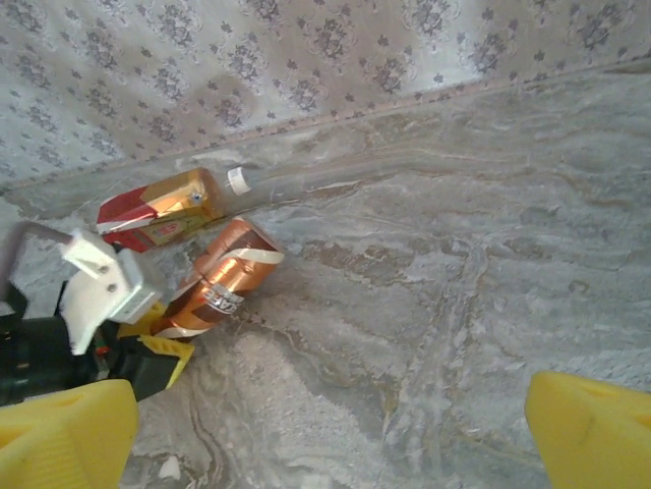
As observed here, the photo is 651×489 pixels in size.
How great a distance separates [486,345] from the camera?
31.7 cm

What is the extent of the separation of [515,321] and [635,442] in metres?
0.280

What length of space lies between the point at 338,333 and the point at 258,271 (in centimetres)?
9.1

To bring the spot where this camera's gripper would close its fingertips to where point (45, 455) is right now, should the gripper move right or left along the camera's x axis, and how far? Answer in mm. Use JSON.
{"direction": "left", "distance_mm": 48}

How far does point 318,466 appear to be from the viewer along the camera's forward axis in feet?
1.002

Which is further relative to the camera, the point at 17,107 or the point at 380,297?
the point at 17,107

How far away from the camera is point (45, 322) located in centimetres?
28.7

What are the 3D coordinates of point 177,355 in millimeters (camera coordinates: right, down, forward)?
(-128, 94, 339)

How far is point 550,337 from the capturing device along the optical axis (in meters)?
0.305

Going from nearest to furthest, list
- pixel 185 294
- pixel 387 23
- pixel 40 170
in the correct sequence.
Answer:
pixel 185 294
pixel 387 23
pixel 40 170

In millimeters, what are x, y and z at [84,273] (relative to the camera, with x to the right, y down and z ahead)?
(-180, 21, 292)

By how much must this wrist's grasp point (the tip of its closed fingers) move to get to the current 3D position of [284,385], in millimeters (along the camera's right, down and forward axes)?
(-39, 89, 258)

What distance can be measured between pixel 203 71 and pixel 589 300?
19.70 inches

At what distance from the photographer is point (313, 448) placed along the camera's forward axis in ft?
1.030

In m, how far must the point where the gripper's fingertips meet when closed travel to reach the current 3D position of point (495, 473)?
0.242

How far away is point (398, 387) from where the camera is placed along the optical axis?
1.050ft

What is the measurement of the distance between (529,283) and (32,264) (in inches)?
25.26

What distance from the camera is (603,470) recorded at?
6.9cm

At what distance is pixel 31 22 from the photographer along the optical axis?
0.479 metres

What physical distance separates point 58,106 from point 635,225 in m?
0.727

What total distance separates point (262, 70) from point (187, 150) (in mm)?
179

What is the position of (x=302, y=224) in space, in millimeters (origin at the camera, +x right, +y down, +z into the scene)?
(-27, -23, 451)

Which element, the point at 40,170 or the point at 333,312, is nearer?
the point at 333,312

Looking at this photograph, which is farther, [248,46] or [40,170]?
[40,170]

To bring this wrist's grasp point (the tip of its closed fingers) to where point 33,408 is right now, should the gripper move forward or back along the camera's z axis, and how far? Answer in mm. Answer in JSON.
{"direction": "back", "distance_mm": 17}

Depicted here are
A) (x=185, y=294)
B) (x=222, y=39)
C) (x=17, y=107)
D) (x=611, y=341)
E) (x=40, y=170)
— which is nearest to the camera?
(x=611, y=341)

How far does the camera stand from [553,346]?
0.988 feet
